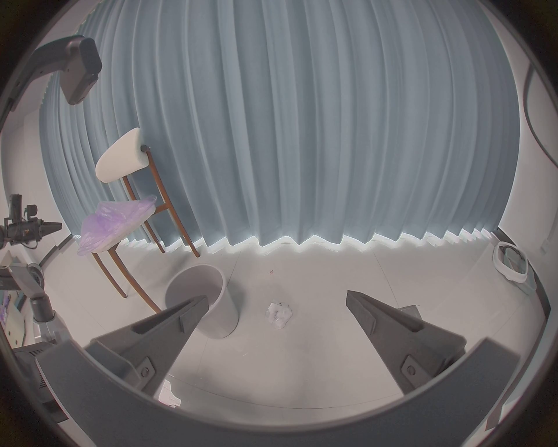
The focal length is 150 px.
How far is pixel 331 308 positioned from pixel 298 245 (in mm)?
434

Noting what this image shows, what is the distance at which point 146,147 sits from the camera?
496 mm

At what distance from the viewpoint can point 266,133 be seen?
1.983ft

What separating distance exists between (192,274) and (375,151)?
3.023 ft

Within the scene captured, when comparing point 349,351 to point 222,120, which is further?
point 222,120

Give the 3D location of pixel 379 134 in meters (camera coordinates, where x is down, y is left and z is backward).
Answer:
(-0.387, -0.441, -0.517)

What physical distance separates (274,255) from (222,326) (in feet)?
1.609

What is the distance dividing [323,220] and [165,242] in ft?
3.651

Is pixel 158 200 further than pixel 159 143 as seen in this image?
Yes

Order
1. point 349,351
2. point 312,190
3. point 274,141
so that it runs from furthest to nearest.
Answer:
point 312,190
point 274,141
point 349,351

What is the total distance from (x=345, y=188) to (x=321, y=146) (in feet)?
0.722

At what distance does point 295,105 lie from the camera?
1.578 ft

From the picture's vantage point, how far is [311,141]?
601 mm

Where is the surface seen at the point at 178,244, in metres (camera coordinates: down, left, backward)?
(0.162, 0.763, -1.030)

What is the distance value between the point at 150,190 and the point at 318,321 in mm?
1169

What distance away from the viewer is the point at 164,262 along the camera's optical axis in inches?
34.31

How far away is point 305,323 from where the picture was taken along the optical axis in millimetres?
514

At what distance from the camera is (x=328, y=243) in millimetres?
896

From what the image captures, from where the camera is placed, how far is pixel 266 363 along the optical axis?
0.399 meters

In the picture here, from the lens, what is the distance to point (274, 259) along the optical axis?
0.833 meters

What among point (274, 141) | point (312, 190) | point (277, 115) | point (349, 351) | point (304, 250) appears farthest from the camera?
point (304, 250)

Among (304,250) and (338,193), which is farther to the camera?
(304,250)

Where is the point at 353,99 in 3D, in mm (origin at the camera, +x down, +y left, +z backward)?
(-485, -296, -445)
